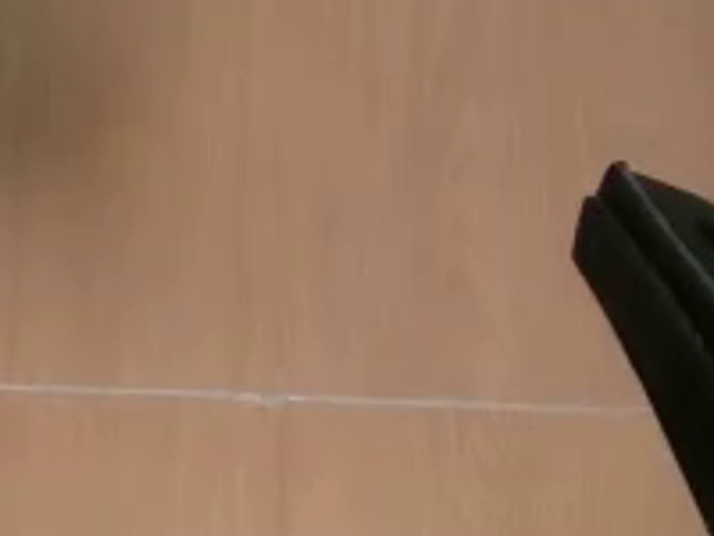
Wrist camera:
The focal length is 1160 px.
Q1. From where this photo was taken, how far away is the surface at (458, 126)?
A1. The camera is 32.3 inches from the surface at (458, 126).

Q2. From where this photo was taken, how far away is the surface at (51, 180)?
A2. The camera is 28.9 inches from the surface at (51, 180).

Q3. From where this photo was taken, how far away is the surface at (258, 462)?
A3. The camera is 29.7 inches from the surface at (258, 462).

